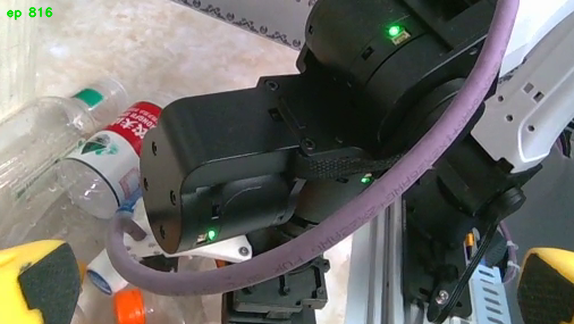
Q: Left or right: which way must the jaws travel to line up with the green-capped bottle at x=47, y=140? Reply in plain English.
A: Horizontally, the green-capped bottle at x=47, y=140 is offset from the gripper to the left.
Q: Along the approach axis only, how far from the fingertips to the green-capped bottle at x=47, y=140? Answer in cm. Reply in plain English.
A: In the pointing direction, the distance still to close between the jaws and the green-capped bottle at x=47, y=140 is 25.8 cm.
